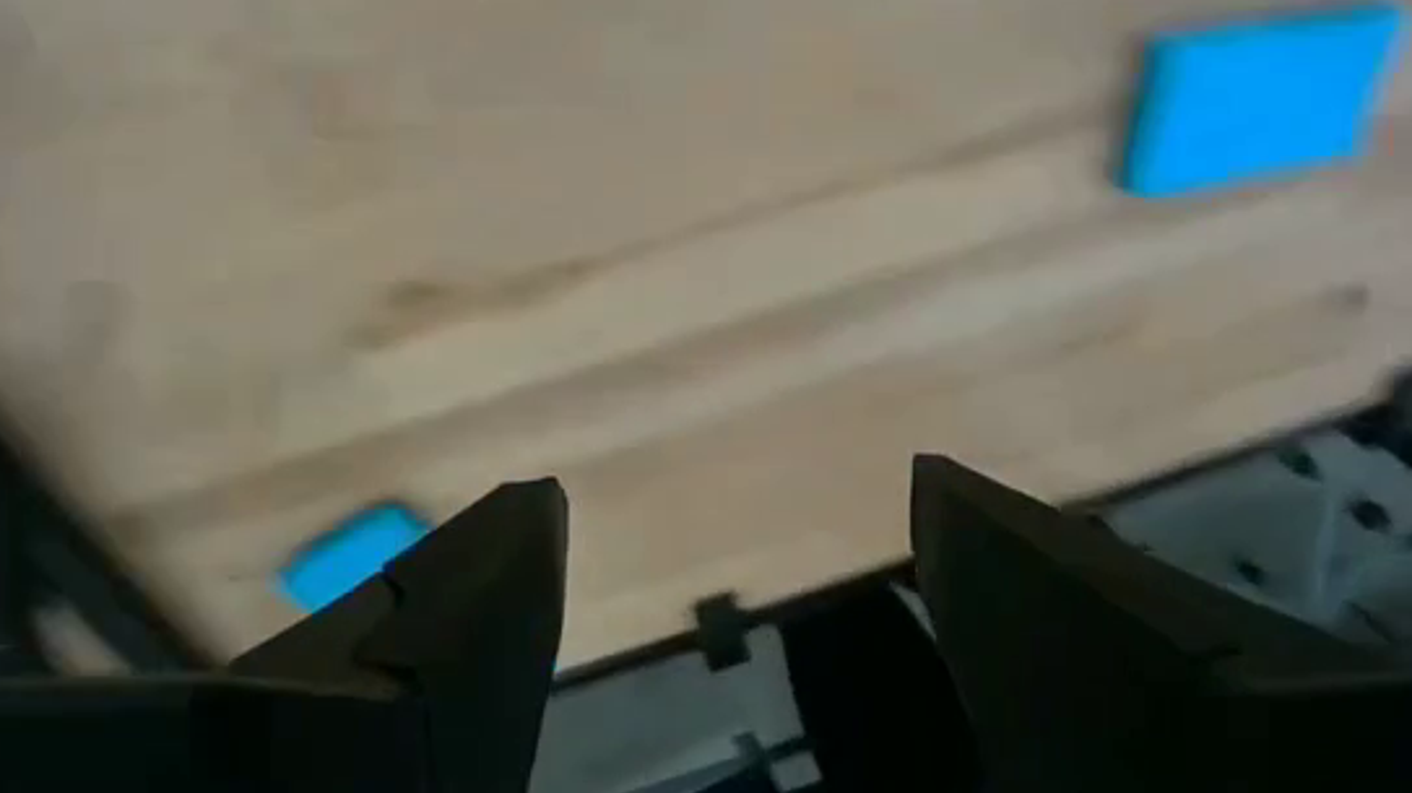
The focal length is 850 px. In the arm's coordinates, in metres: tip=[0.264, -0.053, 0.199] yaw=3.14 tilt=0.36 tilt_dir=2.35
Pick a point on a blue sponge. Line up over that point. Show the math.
Blue sponge: at (1259, 87)
Spot straight below the gripper: (524, 56)
Offset right in the image: about 0.280 m
Offset up in the image: about -0.026 m
Image right, in the arm's axes = (cos(yaw), sin(yaw)) = (cos(3.14), sin(3.14)) = (-1.000, 0.002)
Image up, in the arm's axes = (-sin(yaw), cos(yaw)) = (-0.002, -1.000)
Move = offset right * image right + offset up * image up = 0.280 * (-1.000, 0.002) + (-0.026) * (-0.002, -1.000) = (-0.280, 0.027) m
Target = tip + move = (0.264, -0.053) + (-0.280, 0.027) = (-0.016, -0.026) m
Length of the move = sqrt((-0.280)^2 + 0.027^2) = 0.281 m
Lined up already (within 0.02 m)? 0.281 >= 0.02, so no
